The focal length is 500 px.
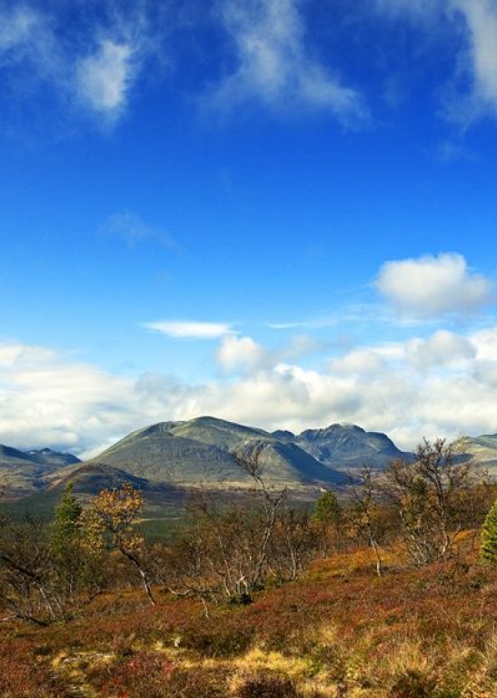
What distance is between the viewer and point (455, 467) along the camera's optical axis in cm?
4409

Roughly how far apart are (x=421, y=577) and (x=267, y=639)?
1425 cm

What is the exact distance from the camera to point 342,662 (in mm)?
13172

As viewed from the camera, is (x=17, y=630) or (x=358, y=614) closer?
(x=358, y=614)

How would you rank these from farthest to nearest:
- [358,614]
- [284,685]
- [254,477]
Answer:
1. [254,477]
2. [358,614]
3. [284,685]

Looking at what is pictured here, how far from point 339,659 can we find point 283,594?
21.1 metres

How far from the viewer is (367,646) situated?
14.0 meters

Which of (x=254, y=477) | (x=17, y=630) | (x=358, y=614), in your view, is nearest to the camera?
(x=358, y=614)

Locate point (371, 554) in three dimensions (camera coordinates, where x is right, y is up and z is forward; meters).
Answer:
(17.68, -29.74, 72.18)

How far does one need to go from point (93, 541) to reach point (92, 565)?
4682cm

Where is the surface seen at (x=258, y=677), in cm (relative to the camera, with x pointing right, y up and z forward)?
(25, -815, 1235)

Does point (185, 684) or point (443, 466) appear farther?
point (443, 466)

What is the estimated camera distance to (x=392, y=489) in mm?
45291

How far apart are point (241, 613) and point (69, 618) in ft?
67.5

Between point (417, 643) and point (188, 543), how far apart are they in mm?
48959

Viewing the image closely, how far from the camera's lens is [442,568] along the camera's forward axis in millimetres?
29758

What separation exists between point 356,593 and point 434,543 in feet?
69.1

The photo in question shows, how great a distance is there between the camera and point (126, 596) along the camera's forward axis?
6641 cm

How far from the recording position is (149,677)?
1329cm

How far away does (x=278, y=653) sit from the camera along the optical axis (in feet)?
49.7

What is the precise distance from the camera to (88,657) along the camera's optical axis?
18488 mm

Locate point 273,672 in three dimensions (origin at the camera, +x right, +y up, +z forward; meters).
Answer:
(0.69, -8.76, 13.50)
